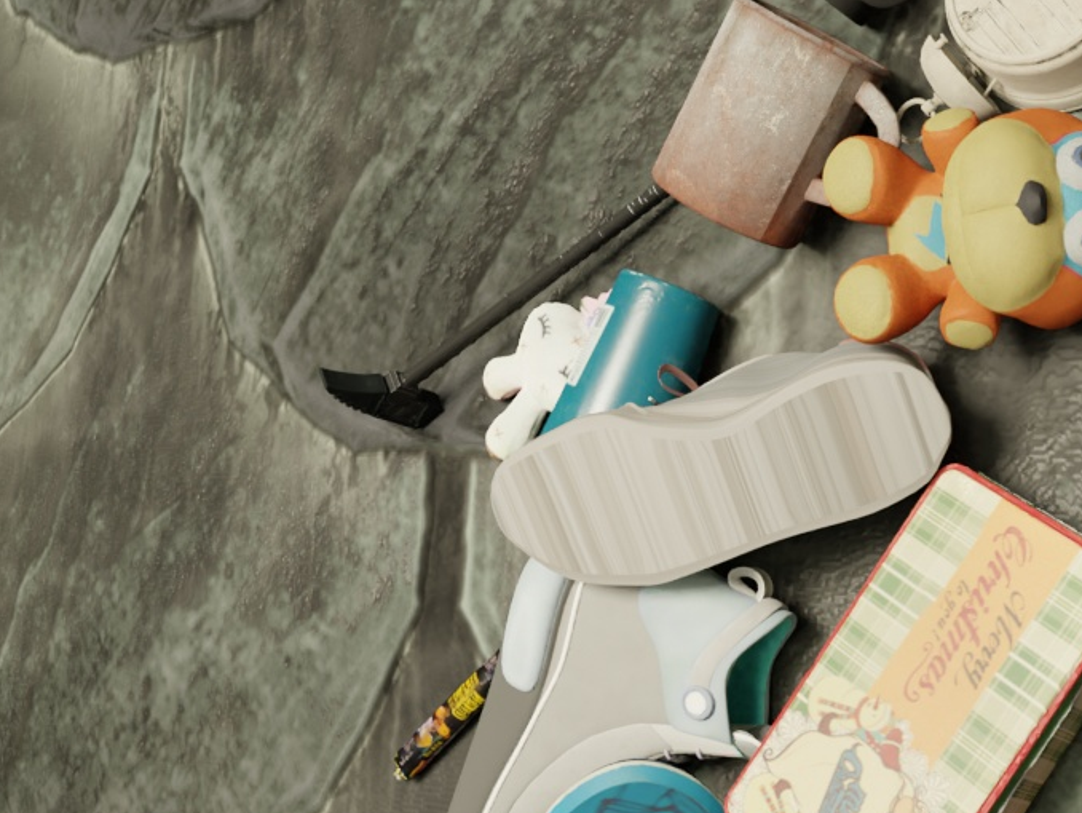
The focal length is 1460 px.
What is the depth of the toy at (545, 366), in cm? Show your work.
Edge pixels: (606, 292), (489, 455)
Physical size across the view ≈ 11.8 cm
Size in the image = √((606 - 489)² + (455 - 292)²) = 201 px
Depth = focal length × physical size / size in the image = 1460 × 11.8 / 201 = 85.7 cm
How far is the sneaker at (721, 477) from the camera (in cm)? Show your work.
Edge pixels: (503, 536), (939, 391)
Physical size across the view ≈ 23.2 cm
Size in the image = √((939 - 503)² + (536 - 391)²) = 459 px
Depth = focal length × physical size / size in the image = 1460 × 23.2 / 459 = 73.8 cm
